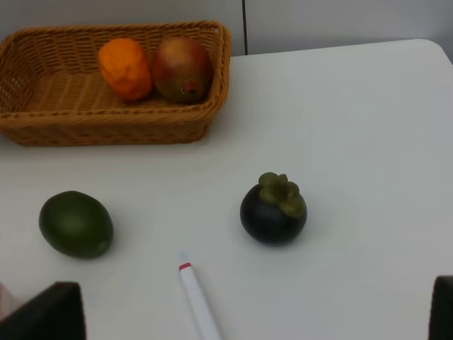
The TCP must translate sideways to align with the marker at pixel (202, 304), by 4 cm to the left.
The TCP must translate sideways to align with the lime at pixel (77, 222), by 15 cm to the left.
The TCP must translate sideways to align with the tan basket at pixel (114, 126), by 14 cm to the left.
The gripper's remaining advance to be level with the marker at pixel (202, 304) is 22 cm.
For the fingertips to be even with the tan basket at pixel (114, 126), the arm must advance 39 cm.
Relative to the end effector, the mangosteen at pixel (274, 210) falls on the right.
